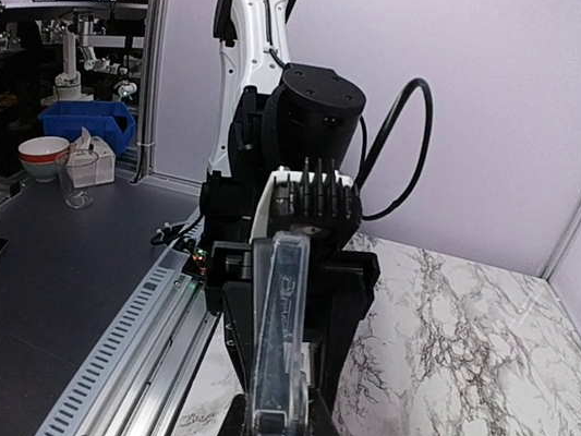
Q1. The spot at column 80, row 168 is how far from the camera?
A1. Depth: 0.686 metres.

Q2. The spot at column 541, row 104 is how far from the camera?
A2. Depth: 0.655 metres.

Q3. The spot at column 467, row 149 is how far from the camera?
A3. Depth: 0.725 metres.

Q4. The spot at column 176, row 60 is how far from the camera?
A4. Depth: 0.709 metres.

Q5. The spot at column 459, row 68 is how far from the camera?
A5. Depth: 0.651 metres.

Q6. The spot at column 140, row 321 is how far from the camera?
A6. Depth: 0.455 metres.

